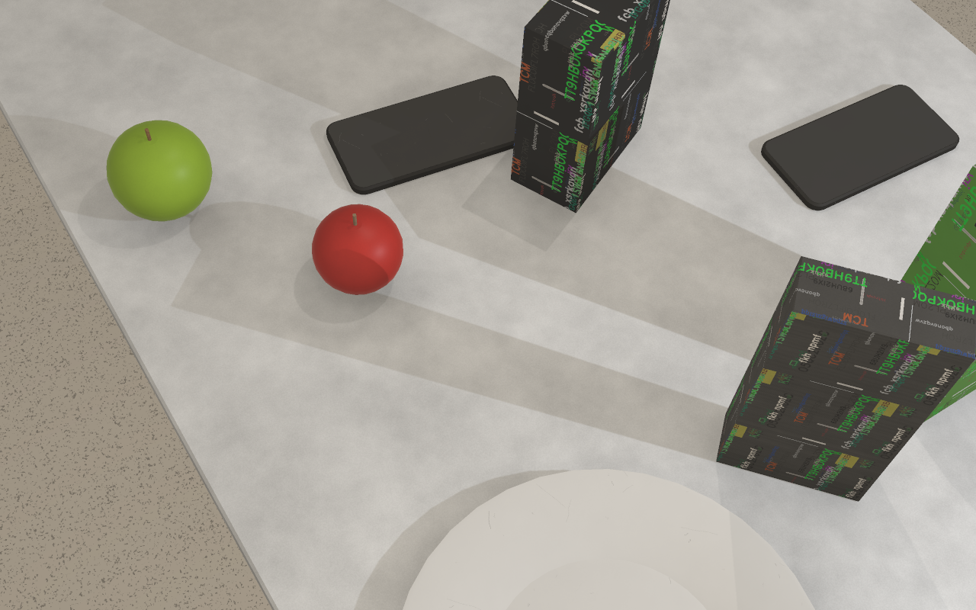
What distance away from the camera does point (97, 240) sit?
0.791 m

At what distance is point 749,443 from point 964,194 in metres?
0.193

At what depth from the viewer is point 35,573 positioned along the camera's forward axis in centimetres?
131.2

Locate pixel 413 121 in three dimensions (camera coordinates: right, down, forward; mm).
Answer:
(-58, -143, 855)

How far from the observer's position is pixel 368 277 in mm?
738

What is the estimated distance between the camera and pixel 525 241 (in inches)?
31.75

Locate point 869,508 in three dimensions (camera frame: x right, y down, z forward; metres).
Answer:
(0.244, 0.130, 0.702)

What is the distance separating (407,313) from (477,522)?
0.552ft

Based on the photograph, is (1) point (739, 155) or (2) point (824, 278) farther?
(1) point (739, 155)

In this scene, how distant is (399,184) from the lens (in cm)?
82.8

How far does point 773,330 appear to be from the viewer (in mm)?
611

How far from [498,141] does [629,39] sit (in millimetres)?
160

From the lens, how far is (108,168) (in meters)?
0.765

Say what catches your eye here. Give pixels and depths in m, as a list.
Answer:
- box (845, 377): 0.597 m

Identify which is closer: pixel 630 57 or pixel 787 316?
pixel 787 316

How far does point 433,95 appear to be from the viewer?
34.28 inches

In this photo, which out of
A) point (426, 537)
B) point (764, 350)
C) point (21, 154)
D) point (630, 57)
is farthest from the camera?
point (21, 154)

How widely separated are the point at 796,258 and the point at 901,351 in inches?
9.88
